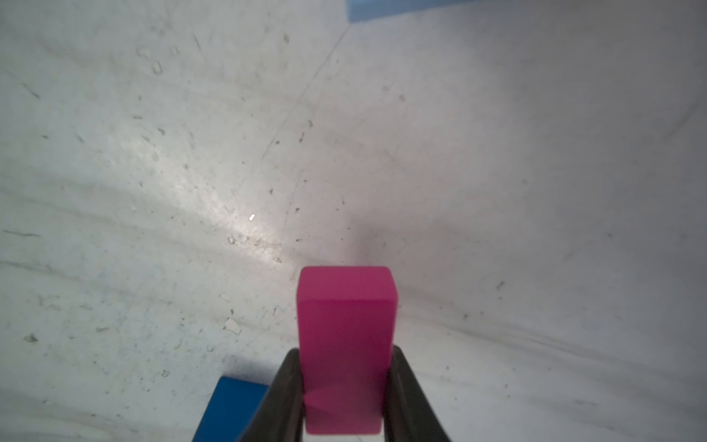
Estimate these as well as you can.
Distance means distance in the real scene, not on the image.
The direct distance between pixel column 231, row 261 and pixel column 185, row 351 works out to 54 mm.
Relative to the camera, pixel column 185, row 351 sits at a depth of 121 mm.
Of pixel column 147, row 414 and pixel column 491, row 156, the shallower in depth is pixel column 491, row 156.
